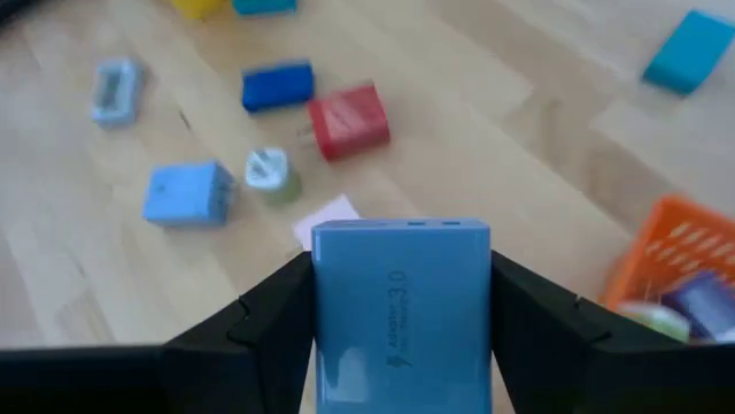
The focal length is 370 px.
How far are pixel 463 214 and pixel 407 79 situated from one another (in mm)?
129

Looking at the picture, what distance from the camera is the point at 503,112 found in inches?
11.56

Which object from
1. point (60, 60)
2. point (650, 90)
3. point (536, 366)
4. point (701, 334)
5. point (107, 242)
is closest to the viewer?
point (536, 366)

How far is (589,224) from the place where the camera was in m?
0.253

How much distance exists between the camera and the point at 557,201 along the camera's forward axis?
10.32 inches

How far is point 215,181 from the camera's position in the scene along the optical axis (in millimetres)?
285

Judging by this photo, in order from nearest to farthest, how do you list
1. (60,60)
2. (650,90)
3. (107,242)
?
(650,90), (107,242), (60,60)

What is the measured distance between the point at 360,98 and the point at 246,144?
0.109 m

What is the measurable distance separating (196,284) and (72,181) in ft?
0.563

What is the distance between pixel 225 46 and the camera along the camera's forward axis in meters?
0.369

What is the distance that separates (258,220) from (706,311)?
28.5cm

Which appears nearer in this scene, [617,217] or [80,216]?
[617,217]

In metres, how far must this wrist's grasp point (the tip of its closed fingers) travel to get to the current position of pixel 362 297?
0.022

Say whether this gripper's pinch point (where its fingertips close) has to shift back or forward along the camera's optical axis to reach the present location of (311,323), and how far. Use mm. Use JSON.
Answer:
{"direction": "back", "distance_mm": 17}

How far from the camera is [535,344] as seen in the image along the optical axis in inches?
2.90

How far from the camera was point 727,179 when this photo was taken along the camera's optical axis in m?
0.249

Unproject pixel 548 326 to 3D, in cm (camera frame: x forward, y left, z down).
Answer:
(6.9, -3.4, 2.2)

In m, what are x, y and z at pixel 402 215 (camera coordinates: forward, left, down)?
(0.277, -0.027, 0.007)

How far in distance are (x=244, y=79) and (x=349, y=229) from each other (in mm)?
284

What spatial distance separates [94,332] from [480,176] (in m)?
0.316

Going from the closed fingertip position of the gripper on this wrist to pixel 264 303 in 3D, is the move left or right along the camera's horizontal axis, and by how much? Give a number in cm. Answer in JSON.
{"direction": "left", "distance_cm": 3.0}

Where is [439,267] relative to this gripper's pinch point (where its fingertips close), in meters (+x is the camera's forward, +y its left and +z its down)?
(-0.020, -0.007, -0.004)

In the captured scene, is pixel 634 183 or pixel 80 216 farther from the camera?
pixel 80 216

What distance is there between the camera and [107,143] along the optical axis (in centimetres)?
34.8

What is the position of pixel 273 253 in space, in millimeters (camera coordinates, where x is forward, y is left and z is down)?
(282, 70, 36)

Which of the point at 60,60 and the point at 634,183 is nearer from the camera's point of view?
the point at 634,183

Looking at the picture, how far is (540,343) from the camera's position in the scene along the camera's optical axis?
7.2 cm
